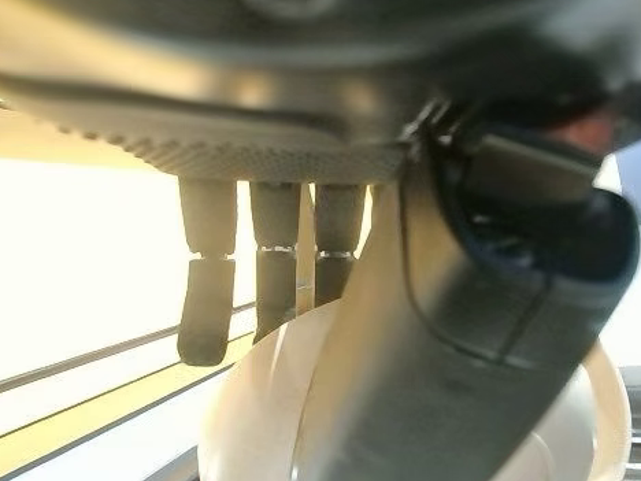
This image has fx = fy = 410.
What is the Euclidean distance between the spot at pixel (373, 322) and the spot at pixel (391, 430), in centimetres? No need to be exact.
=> 2 cm.
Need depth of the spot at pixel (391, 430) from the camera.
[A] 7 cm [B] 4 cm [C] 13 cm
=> [A] 7 cm
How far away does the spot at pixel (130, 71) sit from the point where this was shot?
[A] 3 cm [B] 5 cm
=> [B] 5 cm
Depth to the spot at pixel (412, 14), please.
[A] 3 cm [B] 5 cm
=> [B] 5 cm
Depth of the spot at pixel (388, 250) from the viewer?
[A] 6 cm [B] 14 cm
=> [A] 6 cm
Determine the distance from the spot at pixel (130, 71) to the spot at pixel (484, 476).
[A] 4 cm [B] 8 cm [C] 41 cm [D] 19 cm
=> [B] 8 cm
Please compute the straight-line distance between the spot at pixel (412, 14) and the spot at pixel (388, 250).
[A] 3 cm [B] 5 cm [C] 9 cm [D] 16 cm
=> [A] 3 cm
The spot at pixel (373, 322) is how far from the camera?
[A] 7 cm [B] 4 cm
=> [A] 7 cm
